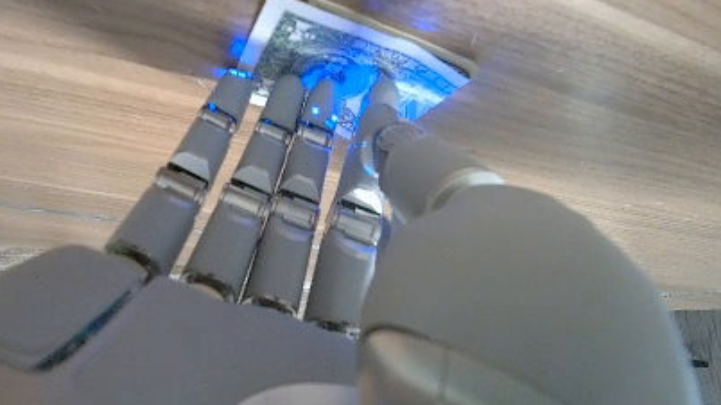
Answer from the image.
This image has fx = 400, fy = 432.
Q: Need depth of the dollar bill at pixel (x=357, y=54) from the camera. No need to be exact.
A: 13 centimeters
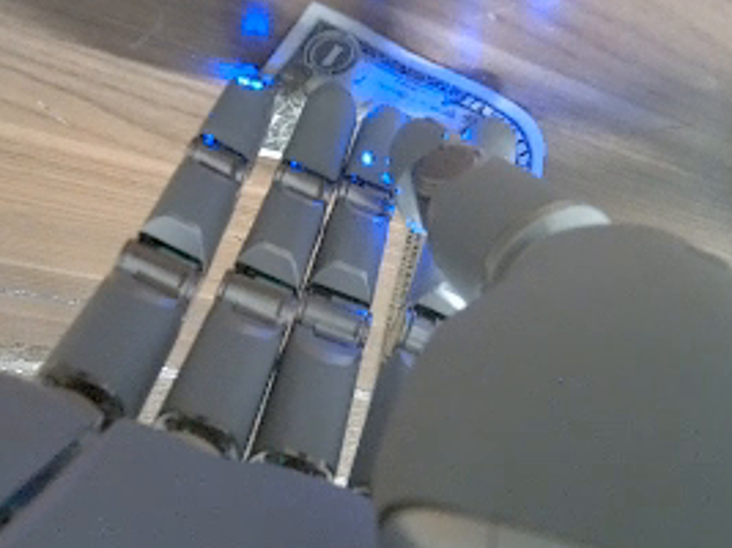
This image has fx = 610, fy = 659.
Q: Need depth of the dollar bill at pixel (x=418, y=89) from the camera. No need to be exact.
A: 15 centimeters
